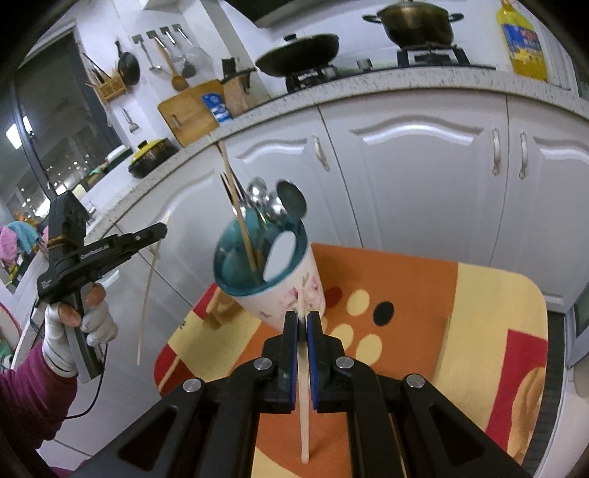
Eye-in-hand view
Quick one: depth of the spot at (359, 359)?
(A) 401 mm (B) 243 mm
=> B
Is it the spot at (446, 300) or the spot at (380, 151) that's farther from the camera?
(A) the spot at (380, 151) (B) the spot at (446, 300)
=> A
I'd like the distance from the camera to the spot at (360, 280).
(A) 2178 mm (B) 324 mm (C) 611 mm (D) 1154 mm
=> B
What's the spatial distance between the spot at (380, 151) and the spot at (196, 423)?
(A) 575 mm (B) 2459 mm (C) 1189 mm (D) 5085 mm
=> A
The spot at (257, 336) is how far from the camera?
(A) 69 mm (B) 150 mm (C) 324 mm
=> C
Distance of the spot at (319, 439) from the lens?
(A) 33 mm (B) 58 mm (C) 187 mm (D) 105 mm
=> C
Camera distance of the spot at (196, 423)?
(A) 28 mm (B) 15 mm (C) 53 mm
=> C
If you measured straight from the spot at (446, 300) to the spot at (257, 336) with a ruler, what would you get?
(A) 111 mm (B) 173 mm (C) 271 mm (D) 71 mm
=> C
